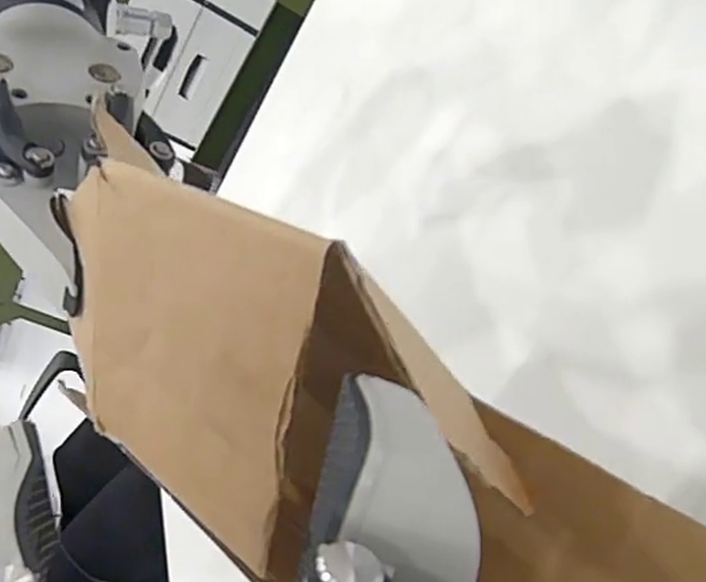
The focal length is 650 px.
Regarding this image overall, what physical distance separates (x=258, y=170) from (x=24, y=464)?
514 mm

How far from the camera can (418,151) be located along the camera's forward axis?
39.7cm

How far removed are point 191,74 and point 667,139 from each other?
53.36 inches

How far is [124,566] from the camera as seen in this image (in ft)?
2.52

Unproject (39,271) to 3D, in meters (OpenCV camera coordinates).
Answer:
(-0.098, -0.009, 0.191)

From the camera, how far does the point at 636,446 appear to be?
22.8 cm

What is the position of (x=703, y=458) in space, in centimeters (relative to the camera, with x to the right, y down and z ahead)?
(10.5, 5.0, 21.0)

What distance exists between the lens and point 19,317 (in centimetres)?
102.8

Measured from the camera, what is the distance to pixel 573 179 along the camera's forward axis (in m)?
0.30

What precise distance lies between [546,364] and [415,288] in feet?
0.33

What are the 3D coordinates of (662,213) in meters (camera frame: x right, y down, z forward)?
(0.106, -0.026, 0.257)

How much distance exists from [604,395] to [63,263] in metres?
0.19

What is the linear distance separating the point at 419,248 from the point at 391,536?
28.4 cm

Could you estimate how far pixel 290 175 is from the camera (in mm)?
528

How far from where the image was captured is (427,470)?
0.09m

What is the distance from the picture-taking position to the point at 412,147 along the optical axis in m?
0.40

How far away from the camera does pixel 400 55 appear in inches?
17.60
